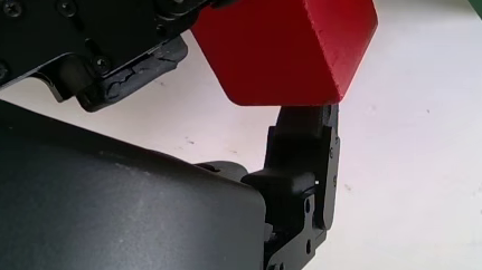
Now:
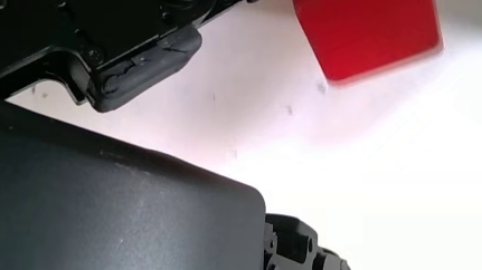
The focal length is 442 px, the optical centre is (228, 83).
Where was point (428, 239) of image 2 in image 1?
[401, 225]
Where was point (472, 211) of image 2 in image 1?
[443, 195]
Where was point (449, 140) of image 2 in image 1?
[411, 122]
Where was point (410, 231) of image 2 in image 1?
[382, 218]
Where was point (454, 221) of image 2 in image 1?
[426, 206]
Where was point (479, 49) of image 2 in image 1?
[432, 26]
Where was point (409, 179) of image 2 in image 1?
[375, 164]
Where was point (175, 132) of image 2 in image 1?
[126, 120]
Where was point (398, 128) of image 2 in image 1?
[358, 112]
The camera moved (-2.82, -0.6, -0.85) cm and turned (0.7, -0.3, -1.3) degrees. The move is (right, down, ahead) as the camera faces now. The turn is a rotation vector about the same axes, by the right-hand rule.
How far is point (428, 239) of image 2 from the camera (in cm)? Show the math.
In image 1: (401, 225)
Lens distortion: small
With the camera's turn undone = (401, 225) rotated by (-0.7, 0.3, 1.3) degrees = (401, 235)
Parallax in x = 401 - 428 = -27 px
Pixels from centre = 401 - 228 = 173 px
Depth = (focal length × move right - pixels from centre × move ahead) / parallax = (442 × (-2.82) - 173 × (-0.85)) / (-27) = (-1246.44 - (-147.05)) / (-27) = -1099.39 / (-27) = 40.7 cm
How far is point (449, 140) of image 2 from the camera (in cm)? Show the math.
In image 1: (411, 122)
Lens distortion: small
With the camera's turn undone = (411, 122) rotated by (-0.7, 0.3, 1.3) degrees = (413, 132)
Parallax in x = 413 - 449 = -36 px
Pixels from centre = 413 - 228 = 185 px
Depth = (focal length × move right - pixels from centre × move ahead) / parallax = (442 × (-2.82) - 185 × (-0.85)) / (-36) = (-1246.44 - (-157.25)) / (-36) = -1089.19 / (-36) = 30.3 cm
